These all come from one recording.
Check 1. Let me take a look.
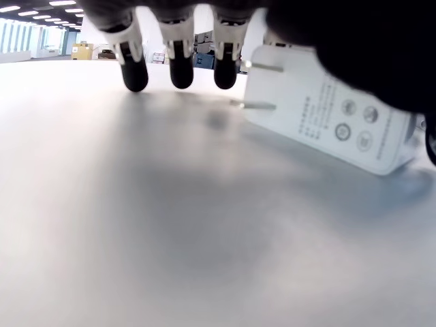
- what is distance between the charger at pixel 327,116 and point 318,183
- 1 inch
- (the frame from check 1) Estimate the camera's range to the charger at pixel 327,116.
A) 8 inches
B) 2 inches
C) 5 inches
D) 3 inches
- D)
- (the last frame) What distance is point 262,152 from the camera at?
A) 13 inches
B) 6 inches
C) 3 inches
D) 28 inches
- C)
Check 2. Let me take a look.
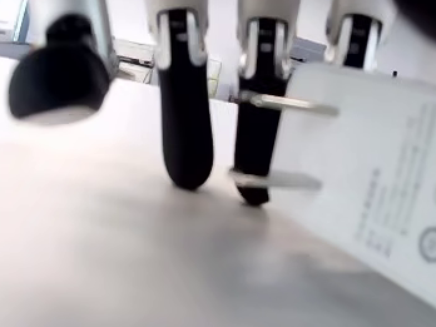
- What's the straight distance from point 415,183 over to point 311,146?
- 1 inch
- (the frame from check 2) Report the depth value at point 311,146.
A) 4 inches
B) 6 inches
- A)
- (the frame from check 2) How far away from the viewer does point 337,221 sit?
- 3 inches
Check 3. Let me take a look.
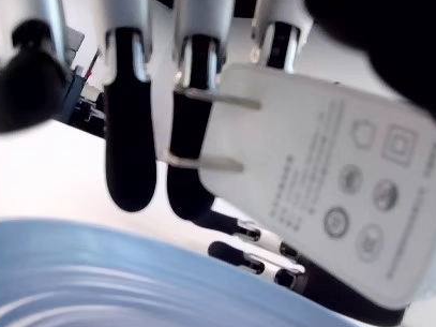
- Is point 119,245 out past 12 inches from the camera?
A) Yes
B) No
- B)
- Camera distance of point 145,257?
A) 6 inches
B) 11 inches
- A)
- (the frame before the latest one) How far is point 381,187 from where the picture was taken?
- 3 inches
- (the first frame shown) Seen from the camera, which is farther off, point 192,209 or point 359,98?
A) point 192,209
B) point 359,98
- B)
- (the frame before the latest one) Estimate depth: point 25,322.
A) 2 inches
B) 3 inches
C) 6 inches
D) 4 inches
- A)
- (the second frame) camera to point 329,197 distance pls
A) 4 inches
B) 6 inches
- A)
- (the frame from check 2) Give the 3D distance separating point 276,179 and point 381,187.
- 1 inch
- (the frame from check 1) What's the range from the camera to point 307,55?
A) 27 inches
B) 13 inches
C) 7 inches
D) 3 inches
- D)
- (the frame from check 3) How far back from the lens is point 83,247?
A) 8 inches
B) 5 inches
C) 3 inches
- B)
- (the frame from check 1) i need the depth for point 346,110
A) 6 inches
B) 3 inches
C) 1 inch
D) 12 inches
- B)
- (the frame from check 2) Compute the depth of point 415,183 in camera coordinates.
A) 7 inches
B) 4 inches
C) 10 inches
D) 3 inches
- D)
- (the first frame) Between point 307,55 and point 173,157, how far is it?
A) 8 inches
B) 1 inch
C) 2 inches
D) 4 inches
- C)
